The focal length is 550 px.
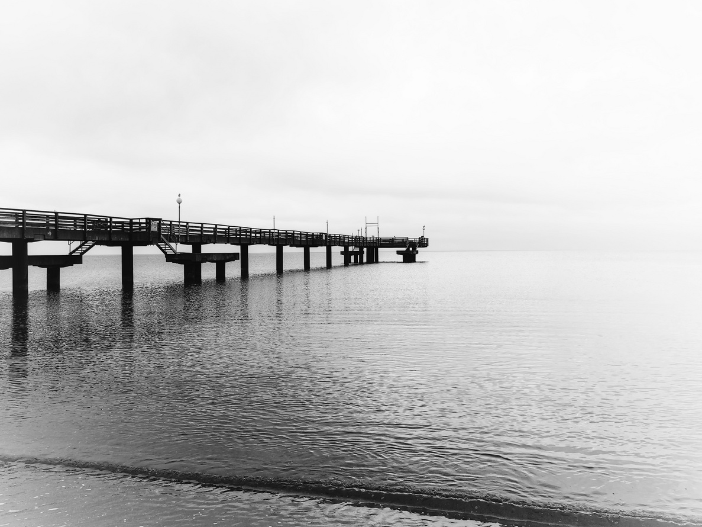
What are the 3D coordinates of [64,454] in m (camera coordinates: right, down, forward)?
(-4.11, 2.74, 7.89)

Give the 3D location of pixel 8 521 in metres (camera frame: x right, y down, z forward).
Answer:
(-3.64, 2.74, 5.84)

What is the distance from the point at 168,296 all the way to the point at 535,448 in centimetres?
3170

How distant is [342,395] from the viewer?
11.5 metres

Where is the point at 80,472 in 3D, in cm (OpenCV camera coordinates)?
(-356, 275, 725)

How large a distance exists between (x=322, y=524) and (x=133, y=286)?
144 ft

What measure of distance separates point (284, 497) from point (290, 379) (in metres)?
6.21

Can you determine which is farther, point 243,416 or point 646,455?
point 243,416

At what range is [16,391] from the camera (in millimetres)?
11459

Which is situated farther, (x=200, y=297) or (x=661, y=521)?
(x=200, y=297)

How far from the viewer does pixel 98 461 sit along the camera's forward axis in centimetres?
764

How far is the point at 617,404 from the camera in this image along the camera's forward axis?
37.0 feet

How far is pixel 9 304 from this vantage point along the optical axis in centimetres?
3032

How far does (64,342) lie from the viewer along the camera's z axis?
17818mm

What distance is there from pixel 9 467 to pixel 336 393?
607 centimetres

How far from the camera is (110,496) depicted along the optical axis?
21.5 feet

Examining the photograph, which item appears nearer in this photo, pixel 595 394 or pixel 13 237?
pixel 595 394

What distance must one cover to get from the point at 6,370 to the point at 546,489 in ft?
41.7

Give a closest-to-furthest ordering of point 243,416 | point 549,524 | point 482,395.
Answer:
1. point 549,524
2. point 243,416
3. point 482,395

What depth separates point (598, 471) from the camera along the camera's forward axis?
769 cm

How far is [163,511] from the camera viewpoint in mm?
6175

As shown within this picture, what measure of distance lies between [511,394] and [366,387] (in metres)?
3.07

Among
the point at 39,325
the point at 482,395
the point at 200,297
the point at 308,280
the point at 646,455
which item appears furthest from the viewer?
the point at 308,280
